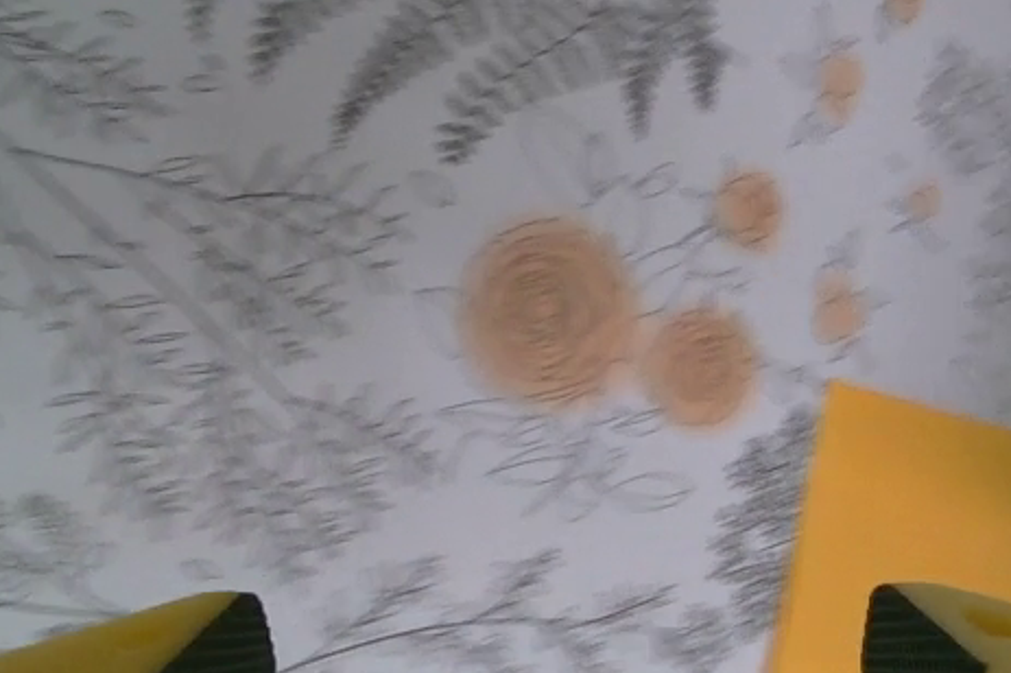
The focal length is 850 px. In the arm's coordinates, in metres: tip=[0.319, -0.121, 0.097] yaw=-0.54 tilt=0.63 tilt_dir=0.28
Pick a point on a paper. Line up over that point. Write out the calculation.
Paper: pixel (922, 497)
Spot straight below the gripper: (376, 488)
Offset right in the picture ≈ 0.149 m
Offset up in the picture ≈ -0.018 m
Picture right, in the arm's axes = (cos(yaw), sin(yaw)) = (cos(-0.54), sin(-0.54)) = (0.858, -0.514)
Picture up, in the arm's axes = (-sin(yaw), cos(yaw)) = (0.514, 0.858)
Move = offset right · picture right + offset up · picture up = 0.149 · (0.858, -0.514) + (-0.018) · (0.514, 0.858) = (0.119, -0.092) m
Goal = tip + move = (0.319, -0.121) + (0.119, -0.092) = (0.438, -0.213) m
Length of the move = √(0.119² + (-0.092)²) = 0.150 m
Lined up before moving (within 0.02 m)? 0.150 ≥ 0.02, so no
